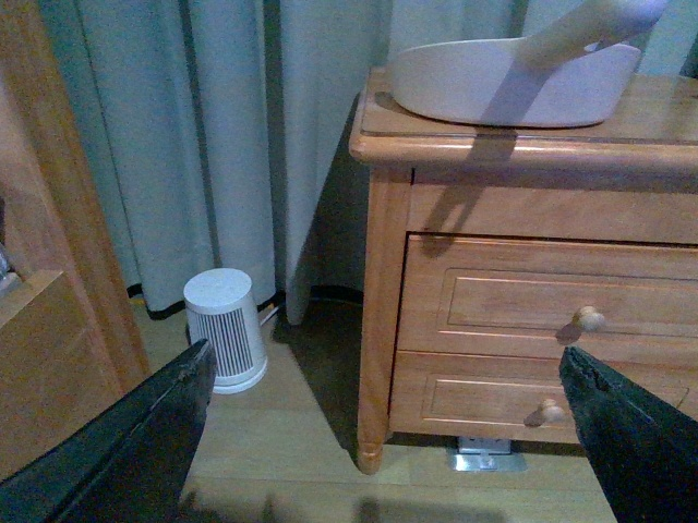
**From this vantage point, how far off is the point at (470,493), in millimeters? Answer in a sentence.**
The point at (470,493) has a depth from the camera of 608 millimeters.

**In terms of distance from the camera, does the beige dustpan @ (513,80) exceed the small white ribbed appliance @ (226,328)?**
No.

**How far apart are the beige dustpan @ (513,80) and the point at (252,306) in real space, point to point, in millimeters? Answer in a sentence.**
Measured point to point, the beige dustpan @ (513,80) and the point at (252,306) are 534 millimeters apart.

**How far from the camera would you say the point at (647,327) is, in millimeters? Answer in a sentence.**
In this image, the depth of the point at (647,327) is roughly 448 millimeters.

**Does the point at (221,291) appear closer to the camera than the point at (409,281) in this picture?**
No.

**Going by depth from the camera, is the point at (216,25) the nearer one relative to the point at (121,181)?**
Yes.

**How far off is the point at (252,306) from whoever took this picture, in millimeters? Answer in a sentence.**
The point at (252,306) is at a depth of 737 millimeters.

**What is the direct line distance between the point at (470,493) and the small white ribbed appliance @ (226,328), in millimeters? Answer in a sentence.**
The point at (470,493) and the small white ribbed appliance @ (226,328) sit about 441 millimeters from each other.

